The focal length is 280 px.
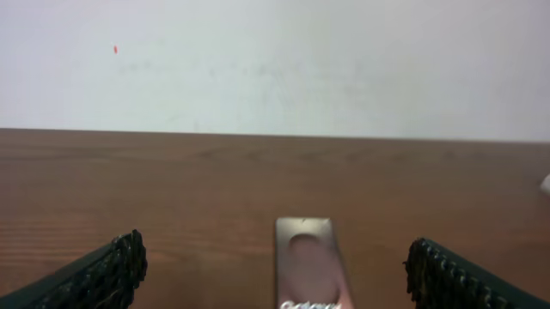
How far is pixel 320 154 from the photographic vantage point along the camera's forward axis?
579 mm

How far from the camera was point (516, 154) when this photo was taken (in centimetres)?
67.6

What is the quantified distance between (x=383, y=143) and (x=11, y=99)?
773 millimetres

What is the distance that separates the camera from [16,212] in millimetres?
358

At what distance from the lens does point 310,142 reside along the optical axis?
62.6 centimetres

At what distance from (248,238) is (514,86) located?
2.438 feet

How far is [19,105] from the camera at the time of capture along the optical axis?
1.750 ft

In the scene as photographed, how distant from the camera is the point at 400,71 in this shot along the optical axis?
0.609 meters

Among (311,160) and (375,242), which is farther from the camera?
(311,160)

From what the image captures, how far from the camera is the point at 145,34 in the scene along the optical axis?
507 mm

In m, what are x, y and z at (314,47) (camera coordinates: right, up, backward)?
(0.075, 0.216, -0.559)

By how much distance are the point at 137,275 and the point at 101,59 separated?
548mm

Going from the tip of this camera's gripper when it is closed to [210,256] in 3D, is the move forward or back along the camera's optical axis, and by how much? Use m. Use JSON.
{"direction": "forward", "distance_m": 0.229}

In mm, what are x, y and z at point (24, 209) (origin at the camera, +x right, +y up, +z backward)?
(-333, -72, -364)

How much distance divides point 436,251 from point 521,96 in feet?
2.769

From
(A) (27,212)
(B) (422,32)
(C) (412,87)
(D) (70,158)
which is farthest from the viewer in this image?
(C) (412,87)

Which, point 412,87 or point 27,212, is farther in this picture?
point 412,87

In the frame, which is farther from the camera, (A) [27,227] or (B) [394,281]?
(A) [27,227]

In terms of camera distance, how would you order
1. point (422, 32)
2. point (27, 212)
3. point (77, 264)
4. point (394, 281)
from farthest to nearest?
point (422, 32), point (27, 212), point (394, 281), point (77, 264)

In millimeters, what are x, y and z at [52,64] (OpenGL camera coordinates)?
(-413, 166, -509)

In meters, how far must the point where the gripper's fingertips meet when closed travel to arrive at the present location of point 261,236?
0.275

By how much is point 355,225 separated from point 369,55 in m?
0.371

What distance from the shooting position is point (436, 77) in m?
0.629

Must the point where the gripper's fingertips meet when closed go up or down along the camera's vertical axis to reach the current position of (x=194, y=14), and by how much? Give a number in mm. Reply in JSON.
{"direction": "up", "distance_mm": 289}

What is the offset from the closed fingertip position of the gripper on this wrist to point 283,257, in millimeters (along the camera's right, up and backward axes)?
(8, -85, -225)

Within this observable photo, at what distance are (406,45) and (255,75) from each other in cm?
32.3

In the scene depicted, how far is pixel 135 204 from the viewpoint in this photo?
391 mm
